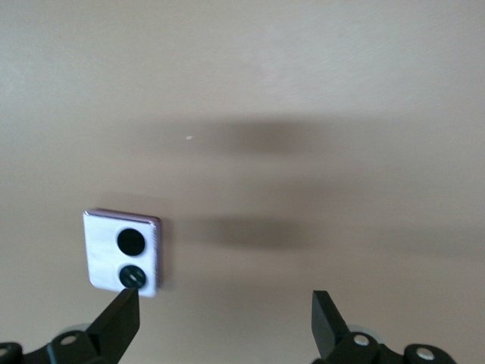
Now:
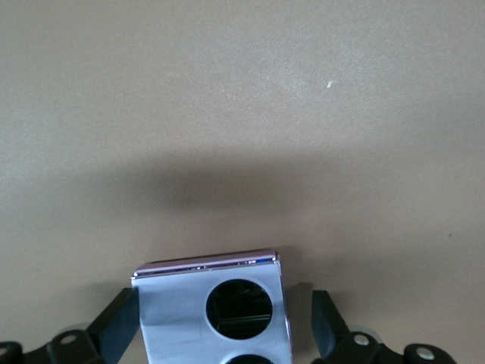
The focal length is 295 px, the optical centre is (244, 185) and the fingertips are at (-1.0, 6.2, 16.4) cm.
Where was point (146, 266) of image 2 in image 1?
[93, 210]
